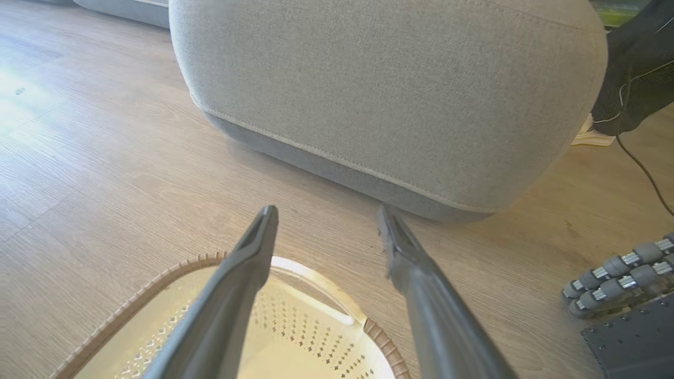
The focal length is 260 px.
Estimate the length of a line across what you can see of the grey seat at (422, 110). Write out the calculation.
Physical size ≈ 53.8 cm
Edge pixels: (200, 110), (590, 110)
Size in the image = 590 − 200 = 390 px
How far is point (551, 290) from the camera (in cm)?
40.2
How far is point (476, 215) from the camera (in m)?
0.36
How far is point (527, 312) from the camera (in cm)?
37.4
